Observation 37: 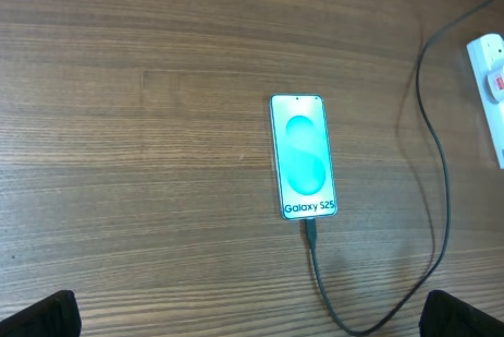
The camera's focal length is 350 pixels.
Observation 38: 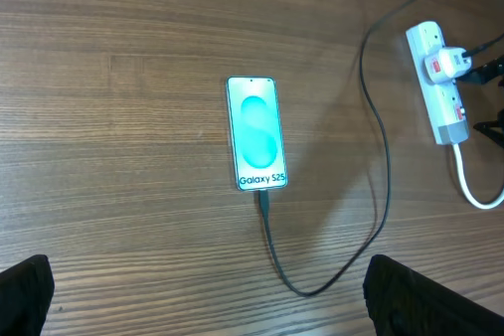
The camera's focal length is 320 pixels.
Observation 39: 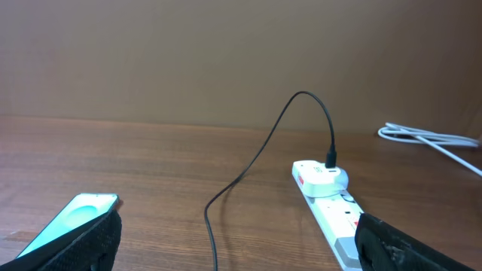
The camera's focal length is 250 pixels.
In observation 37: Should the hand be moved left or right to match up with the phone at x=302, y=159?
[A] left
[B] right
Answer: B
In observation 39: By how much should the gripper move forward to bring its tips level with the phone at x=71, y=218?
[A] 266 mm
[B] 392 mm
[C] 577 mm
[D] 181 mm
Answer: D
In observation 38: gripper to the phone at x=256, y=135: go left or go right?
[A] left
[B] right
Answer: B
